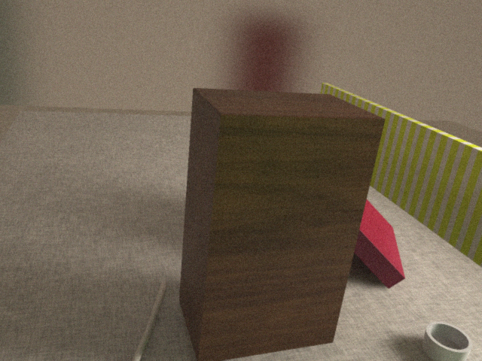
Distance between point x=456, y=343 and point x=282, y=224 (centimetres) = 25.9
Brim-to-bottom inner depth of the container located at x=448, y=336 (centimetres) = 1.6
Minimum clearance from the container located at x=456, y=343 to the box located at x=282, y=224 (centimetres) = 9.7
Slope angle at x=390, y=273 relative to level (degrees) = 90
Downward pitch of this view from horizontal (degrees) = 22
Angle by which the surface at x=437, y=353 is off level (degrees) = 85
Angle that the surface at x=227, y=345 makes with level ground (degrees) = 90
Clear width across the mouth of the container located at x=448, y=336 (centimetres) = 3.9
